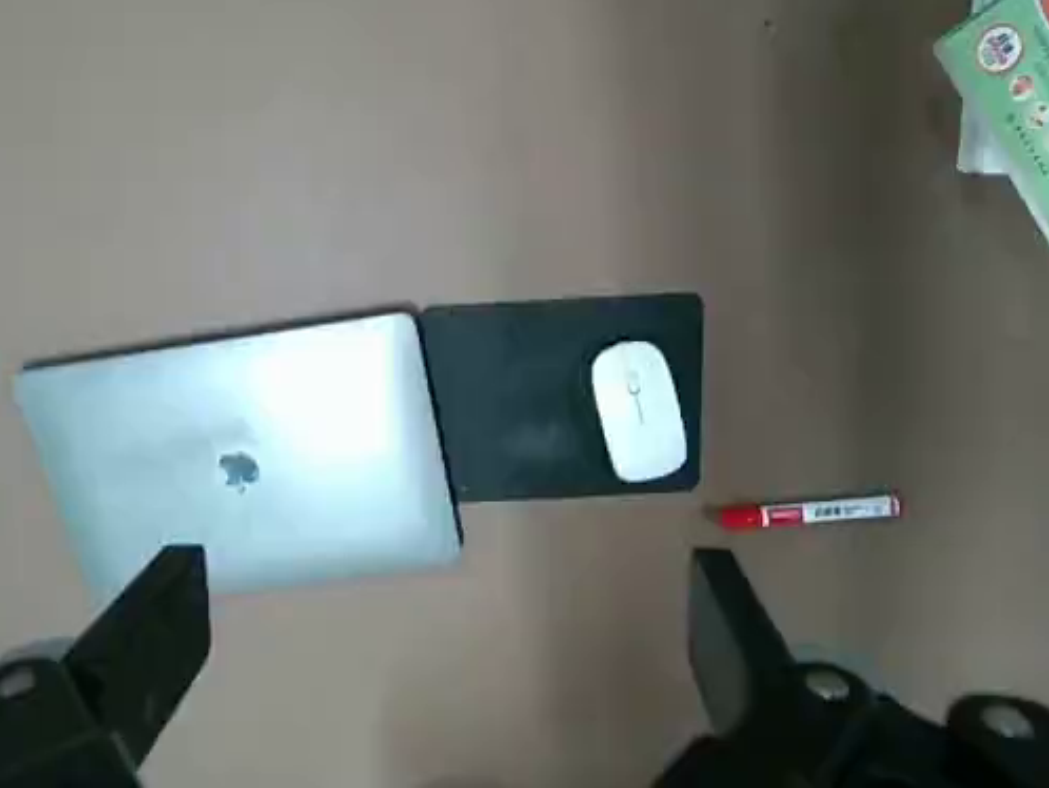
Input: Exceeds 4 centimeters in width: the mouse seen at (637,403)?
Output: yes
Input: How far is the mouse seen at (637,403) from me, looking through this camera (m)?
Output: 0.597 meters
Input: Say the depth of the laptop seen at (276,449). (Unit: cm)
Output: 62.0 centimeters
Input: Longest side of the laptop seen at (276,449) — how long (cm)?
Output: 30.4 centimeters
